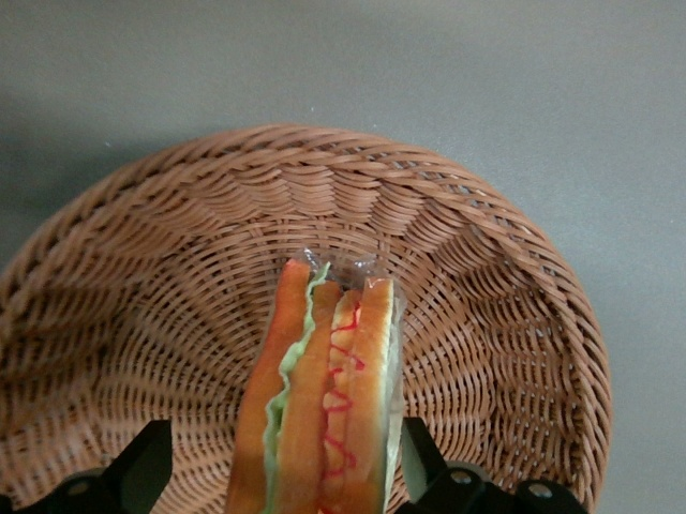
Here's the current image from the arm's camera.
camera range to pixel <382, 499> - 12 centimeters
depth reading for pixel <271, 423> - 14 centimeters
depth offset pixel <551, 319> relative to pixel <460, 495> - 9 centimeters
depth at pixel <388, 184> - 17 centimeters
